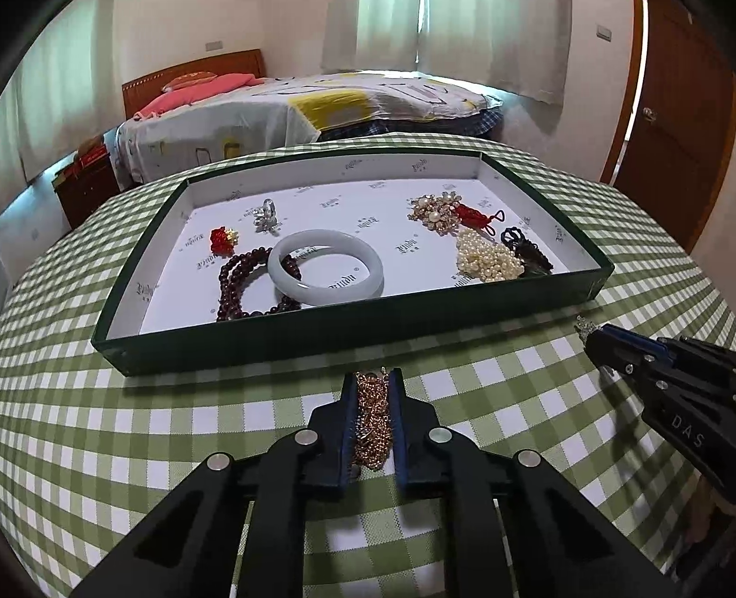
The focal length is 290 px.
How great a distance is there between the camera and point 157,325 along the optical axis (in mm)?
150

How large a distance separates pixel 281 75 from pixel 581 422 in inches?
114.31

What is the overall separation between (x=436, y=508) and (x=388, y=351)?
0.080 metres

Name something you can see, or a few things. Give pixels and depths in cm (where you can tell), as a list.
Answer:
- bed (323, 107): 48.8 cm
- red knot (477, 215): 21.9 cm
- gold-and-pearl brooch (433, 211): 22.3 cm
- nightstand (87, 183)
- pale jade bangle (325, 267)
- wooden door (676, 135)

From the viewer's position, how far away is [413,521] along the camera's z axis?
0.087 metres

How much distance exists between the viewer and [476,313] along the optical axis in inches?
5.69

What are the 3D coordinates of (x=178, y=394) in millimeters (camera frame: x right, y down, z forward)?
(-99, 49, 121)

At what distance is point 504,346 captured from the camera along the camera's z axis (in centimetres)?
14.7

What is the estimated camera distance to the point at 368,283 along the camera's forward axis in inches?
6.33

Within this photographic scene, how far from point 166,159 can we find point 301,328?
119.6cm

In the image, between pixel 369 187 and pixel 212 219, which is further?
pixel 369 187

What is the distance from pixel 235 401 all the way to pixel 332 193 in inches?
8.19

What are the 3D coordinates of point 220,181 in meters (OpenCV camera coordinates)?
(-0.150, -0.120, 0.249)

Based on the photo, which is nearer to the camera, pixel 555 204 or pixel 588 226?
pixel 588 226

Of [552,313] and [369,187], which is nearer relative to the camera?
[552,313]

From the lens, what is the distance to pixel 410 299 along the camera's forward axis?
0.122 m

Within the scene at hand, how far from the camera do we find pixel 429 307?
131mm

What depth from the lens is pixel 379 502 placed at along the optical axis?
9.3 cm
